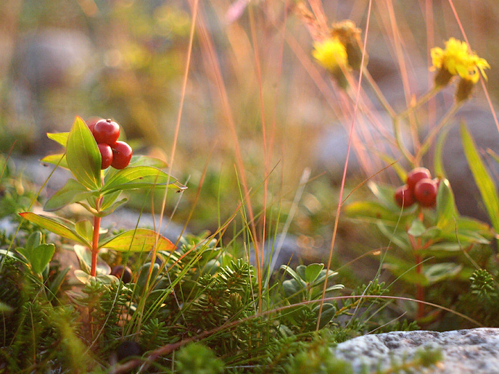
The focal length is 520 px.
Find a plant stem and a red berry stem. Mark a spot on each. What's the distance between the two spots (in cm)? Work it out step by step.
Plant stem: at (391, 114), depth: about 34.8 cm
Red berry stem: at (418, 271), depth: about 31.6 cm
Offset in the image plane: about 9.9 cm
Depth offset = 34.8 - 31.6 = 3.2 cm
Straight-line distance = sqrt(offset in the image plane^2 + depth offset^2) = sqrt(9.9^2 + 3.2^2) = 10.4 cm
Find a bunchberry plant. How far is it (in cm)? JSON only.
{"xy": [101, 190], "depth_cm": 24.8}
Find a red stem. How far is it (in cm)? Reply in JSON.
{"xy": [96, 238], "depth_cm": 26.0}
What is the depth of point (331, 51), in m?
0.357
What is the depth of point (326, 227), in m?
0.446
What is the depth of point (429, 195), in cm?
30.9
